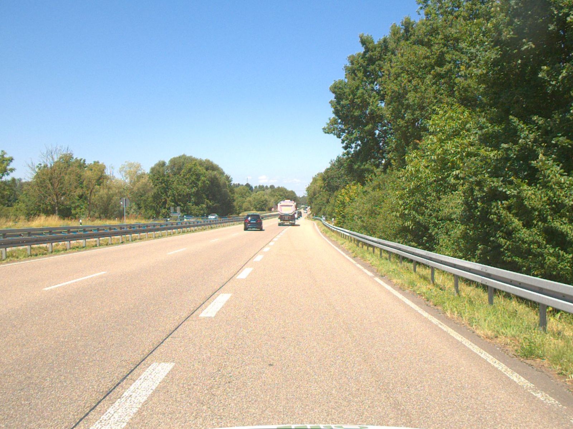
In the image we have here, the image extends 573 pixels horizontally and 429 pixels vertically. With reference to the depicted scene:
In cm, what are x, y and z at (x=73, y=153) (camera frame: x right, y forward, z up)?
(-2616, 7119, 719)

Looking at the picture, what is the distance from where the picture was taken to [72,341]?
7.26 meters

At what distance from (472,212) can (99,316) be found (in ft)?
28.6

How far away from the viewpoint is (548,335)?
6.90 m

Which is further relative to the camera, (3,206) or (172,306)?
(3,206)

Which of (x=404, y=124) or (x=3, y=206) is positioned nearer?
(x=404, y=124)

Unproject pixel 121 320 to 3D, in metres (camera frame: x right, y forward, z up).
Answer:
(-2.45, 8.62, -1.51)

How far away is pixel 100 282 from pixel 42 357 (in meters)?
7.68

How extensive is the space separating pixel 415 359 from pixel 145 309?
5.18m

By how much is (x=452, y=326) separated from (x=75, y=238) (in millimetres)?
22008

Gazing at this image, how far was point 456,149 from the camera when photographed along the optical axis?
1831 centimetres

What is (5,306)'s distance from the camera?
10.0 meters

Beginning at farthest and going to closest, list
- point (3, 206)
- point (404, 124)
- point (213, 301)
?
point (3, 206), point (404, 124), point (213, 301)

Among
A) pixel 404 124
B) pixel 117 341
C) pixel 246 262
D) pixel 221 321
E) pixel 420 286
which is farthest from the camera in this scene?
pixel 404 124

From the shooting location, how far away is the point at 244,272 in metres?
16.5

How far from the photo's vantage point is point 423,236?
2047cm

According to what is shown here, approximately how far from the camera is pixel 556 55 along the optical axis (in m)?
11.6

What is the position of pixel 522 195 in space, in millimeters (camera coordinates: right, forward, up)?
(4628, 11298, 360)

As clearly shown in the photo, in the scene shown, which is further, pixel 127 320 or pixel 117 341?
pixel 127 320

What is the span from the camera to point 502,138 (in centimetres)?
1255

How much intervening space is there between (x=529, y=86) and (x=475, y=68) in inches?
59.8

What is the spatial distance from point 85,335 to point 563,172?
915 centimetres

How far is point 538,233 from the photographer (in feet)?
35.8
